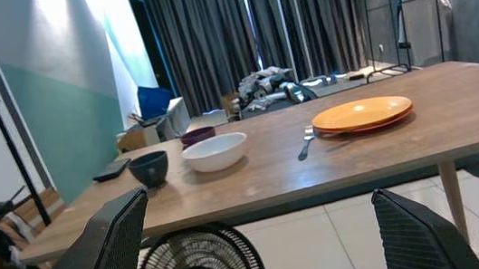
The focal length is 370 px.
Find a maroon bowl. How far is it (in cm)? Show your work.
Pixel: (197, 134)
Opposite edges: (182, 142), (214, 128)
Size in the image = √((214 - 182)² + (142 - 128)²) = 35 px
Physical size ≈ 8.8 cm
Depth = focal length · physical size / size in the image = 370 · 8.8 / 35 = 93.0 cm
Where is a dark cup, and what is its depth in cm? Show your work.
Pixel: (149, 168)
Opposite edges: (134, 176), (168, 165)
Size in the image = √((168 - 134)² + (176 - 165)²) = 36 px
Physical size ≈ 7.2 cm
Depth = focal length · physical size / size in the image = 370 · 7.2 / 36 = 74.0 cm
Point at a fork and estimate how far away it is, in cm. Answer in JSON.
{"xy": [307, 139], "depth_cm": 76.3}
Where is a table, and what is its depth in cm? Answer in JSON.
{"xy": [275, 180], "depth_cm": 61.0}
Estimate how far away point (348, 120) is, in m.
0.76
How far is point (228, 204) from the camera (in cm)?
57.9
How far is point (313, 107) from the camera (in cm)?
102.9
